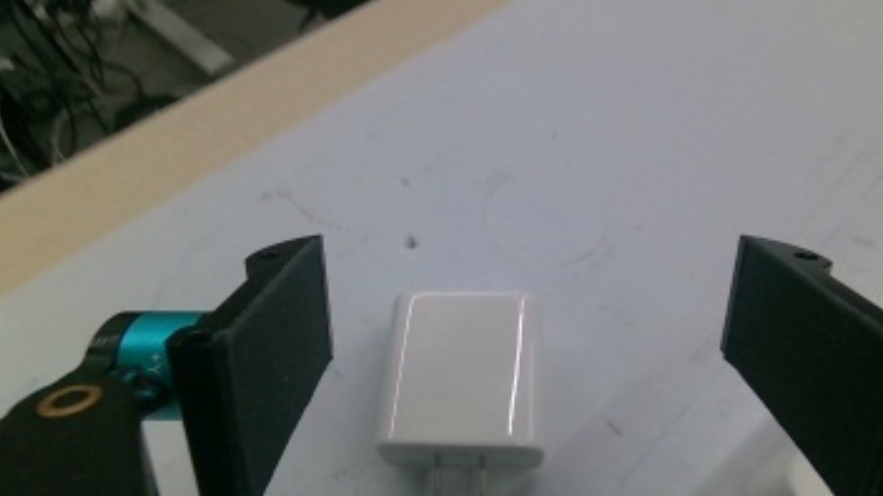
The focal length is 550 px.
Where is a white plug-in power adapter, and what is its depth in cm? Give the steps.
Location: (457, 419)
Edge pixels: (385, 404), (535, 404)
Apparent size = 535 - 385 = 150 px
Real size ≈ 4.1 cm
Depth = focal length × real size / apparent size = 550 × 4.1 / 150 = 15.0 cm
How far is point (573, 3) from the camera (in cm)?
30.5
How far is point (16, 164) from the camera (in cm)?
110.3
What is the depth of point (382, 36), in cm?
30.5
